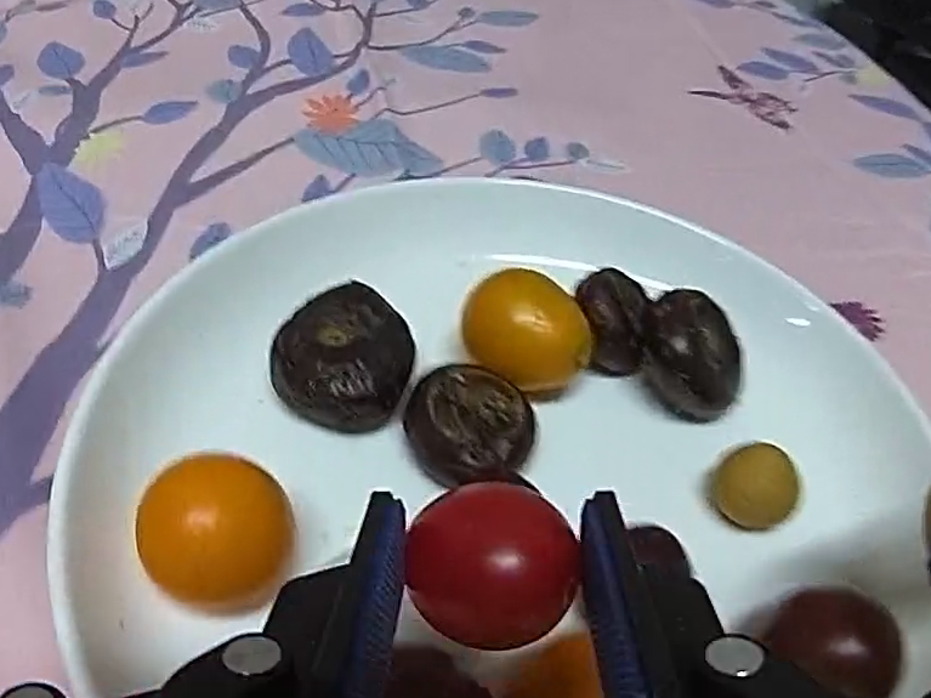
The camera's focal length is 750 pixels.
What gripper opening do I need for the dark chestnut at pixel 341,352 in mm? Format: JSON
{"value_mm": 42}
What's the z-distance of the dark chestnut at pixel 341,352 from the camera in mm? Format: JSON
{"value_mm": 209}
